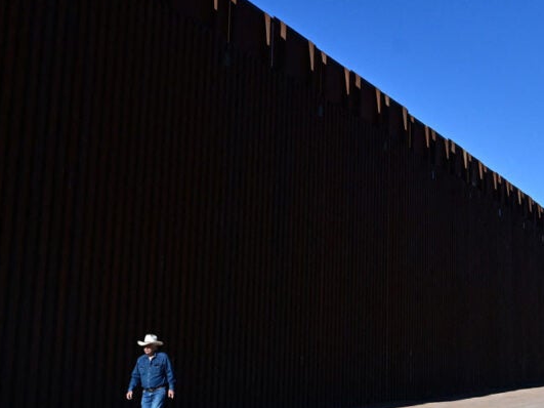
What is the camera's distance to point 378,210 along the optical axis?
22.6 metres

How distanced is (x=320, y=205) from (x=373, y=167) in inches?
141

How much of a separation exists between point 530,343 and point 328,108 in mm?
20877

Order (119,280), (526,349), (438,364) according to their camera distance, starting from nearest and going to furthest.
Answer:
(119,280)
(438,364)
(526,349)

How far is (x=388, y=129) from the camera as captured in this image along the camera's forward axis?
23.5m

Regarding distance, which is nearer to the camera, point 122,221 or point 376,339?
point 122,221

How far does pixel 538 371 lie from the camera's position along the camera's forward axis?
37.9 metres

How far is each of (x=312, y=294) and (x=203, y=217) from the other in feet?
15.1

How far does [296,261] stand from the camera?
714 inches

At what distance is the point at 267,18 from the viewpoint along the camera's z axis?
17734 mm

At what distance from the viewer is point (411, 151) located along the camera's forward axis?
2513cm

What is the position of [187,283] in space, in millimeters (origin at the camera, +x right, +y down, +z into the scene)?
(-1452, 1369, 14561)

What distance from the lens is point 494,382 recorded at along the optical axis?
3129cm

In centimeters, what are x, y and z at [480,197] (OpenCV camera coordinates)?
(765, -25, 3128)

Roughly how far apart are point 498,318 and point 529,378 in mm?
5436

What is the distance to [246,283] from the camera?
16.2 metres

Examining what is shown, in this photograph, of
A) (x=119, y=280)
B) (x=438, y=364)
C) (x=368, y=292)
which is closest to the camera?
(x=119, y=280)

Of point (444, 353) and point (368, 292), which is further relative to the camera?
point (444, 353)

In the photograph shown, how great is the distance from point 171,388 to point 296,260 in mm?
6902

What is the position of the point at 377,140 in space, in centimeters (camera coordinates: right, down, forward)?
(283, -169, 2279)

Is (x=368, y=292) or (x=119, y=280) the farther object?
(x=368, y=292)

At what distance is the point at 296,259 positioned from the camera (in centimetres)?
1815

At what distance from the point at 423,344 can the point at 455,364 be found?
3.10 m
